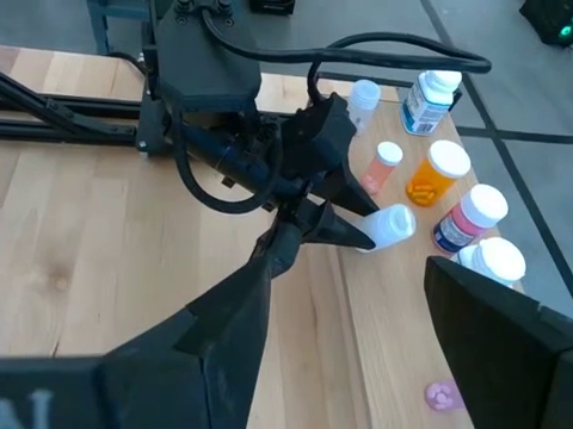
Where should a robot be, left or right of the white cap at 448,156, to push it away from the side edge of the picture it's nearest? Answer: right
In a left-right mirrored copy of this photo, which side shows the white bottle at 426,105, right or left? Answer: left
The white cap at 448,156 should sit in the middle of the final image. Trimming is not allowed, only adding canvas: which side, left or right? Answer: right
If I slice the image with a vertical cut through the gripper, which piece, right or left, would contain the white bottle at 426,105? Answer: right
